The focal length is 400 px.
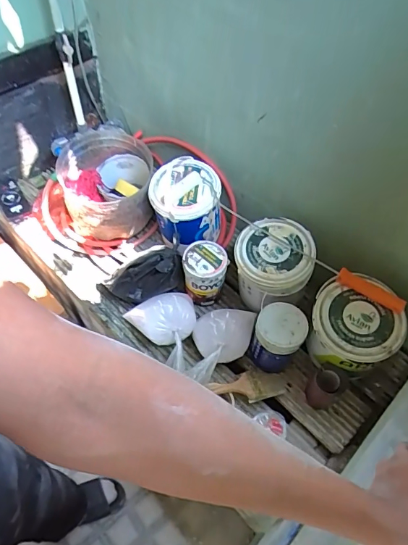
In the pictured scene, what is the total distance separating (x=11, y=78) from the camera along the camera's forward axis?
39.60 inches

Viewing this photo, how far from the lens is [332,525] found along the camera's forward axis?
0.291 metres

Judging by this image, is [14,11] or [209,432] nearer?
[209,432]

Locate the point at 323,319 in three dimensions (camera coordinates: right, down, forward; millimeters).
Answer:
(252, 98, 847)

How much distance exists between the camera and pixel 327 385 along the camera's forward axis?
0.865 meters

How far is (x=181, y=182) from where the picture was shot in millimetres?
988

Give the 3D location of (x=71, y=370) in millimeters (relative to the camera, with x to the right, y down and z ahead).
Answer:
(-75, 56, 229)

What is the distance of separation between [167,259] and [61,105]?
1.904 ft

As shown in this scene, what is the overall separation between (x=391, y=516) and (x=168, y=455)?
174mm

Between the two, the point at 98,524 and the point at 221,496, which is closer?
the point at 221,496

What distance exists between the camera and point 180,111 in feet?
3.616

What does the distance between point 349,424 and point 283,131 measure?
26.76 inches

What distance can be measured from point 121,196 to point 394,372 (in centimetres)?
79.6

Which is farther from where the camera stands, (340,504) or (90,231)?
(90,231)

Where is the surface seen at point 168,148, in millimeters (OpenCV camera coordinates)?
(-102, -358, 1169)

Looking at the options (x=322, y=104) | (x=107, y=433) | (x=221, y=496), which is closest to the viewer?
(x=107, y=433)

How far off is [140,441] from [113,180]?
0.995 m

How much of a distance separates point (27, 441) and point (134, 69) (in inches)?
43.13

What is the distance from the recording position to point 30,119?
3.737ft

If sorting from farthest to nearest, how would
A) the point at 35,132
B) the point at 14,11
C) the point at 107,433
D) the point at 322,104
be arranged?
the point at 35,132 → the point at 14,11 → the point at 322,104 → the point at 107,433

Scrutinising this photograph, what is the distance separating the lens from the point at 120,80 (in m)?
1.162

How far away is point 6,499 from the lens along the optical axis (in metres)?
0.555

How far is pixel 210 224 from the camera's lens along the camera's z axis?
1072mm
